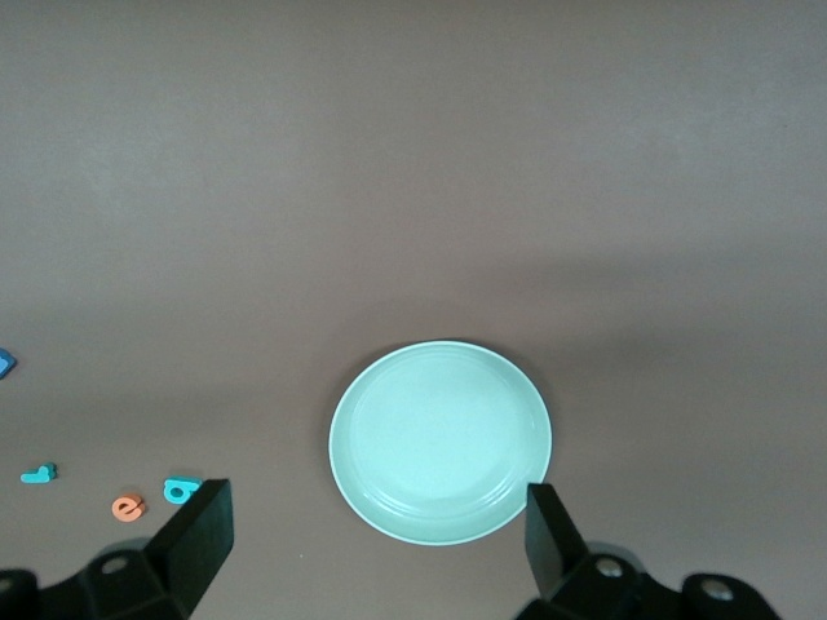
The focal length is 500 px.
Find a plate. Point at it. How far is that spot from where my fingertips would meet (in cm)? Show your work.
Where the fingertips would meet: at (383, 494), depth ≈ 16.4 cm
Plate: at (441, 429), depth ≈ 46.2 cm
Forward = object depth - fingertip depth = 46.2 - 16.4 = 29.8 cm
Right of the fingertips ≈ 3.3 cm
Down from the fingertips ≈ 4.9 cm
Total distance = √(forward² + right² + down²) = √(29.8² + 3.3² + 4.9²) = 30.4 cm
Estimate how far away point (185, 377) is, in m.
0.446
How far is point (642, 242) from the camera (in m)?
0.433
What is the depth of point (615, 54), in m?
0.400
